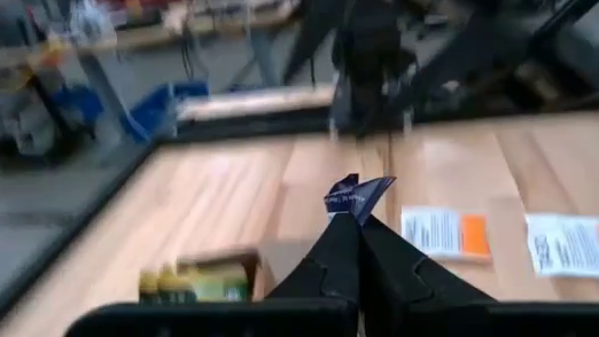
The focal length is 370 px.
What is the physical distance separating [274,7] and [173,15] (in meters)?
0.621

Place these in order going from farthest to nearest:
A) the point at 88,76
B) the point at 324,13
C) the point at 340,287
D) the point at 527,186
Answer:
the point at 88,76
the point at 527,186
the point at 324,13
the point at 340,287

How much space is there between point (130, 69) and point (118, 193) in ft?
12.360

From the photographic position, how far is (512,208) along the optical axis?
0.365 m

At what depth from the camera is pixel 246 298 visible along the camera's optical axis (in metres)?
0.302

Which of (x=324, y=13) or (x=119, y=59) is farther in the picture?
(x=119, y=59)

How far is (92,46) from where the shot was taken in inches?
79.40

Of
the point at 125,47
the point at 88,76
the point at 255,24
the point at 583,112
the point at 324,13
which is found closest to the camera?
the point at 324,13

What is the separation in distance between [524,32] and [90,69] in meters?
2.849

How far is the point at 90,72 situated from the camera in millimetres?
2534

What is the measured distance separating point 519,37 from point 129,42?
6.982ft

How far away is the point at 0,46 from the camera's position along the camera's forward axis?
222.3 centimetres

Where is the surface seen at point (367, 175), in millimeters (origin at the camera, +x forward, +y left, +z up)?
(461, -86, -9)

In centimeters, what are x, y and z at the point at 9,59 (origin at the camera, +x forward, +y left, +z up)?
(217.1, 162.4, 61.6)

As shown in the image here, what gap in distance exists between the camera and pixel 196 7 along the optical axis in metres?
2.093

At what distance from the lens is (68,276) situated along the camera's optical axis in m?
0.434

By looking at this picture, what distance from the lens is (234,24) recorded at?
1.751m

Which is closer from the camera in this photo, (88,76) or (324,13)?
(324,13)

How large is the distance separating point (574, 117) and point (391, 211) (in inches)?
11.51

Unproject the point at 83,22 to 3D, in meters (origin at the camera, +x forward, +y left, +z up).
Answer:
(2.276, 1.285, 0.873)

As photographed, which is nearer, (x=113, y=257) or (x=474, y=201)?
(x=474, y=201)

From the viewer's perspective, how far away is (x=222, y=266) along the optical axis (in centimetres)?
30.8

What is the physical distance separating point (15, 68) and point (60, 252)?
2.383 metres
